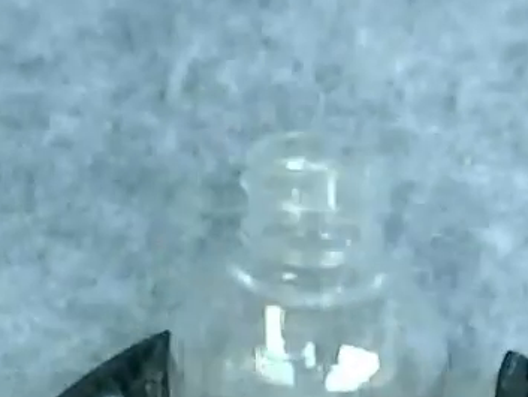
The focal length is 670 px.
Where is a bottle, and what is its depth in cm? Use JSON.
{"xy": [310, 355], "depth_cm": 11.4}
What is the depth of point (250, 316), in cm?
11.4
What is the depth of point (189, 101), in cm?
10.7
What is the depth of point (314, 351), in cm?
11.3
